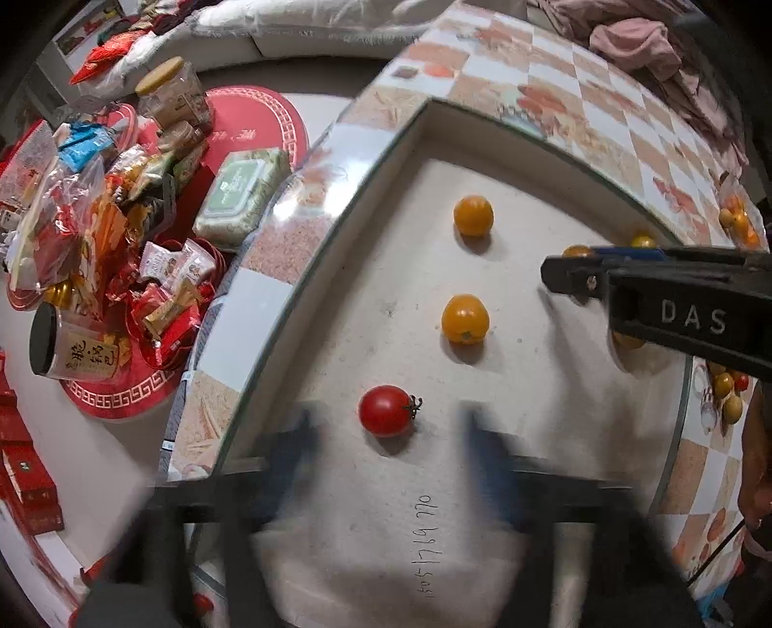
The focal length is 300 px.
If the red cherry tomato at pixel column 387, row 411 gets picked up only if it is not closer to the camera than the wipes pack, does the red cherry tomato at pixel column 387, row 411 get picked up?
no
If this image were projected onto a thin translucent screen, which side of the wipes pack would the red cherry tomato at pixel column 387, row 411 seem to be on, right or left, to someone standing behind the screen?
left
Compared with the red cherry tomato at pixel column 387, row 411, does the wipes pack have more room between it and the photo's top edge?
no
Which way would a fan aimed from the red cherry tomato at pixel column 387, row 411 at the wipes pack push the air, right or left as seen by the camera?
left
Reading the picture upward from its lower edge, which comes last, the red cherry tomato at pixel column 387, row 411 or the wipes pack?
the wipes pack
If the true camera distance of the wipes pack were mistakenly recorded as the distance of the red cherry tomato at pixel column 387, row 411, would the recorded value for the red cherry tomato at pixel column 387, row 411 be too low or too high?
too high
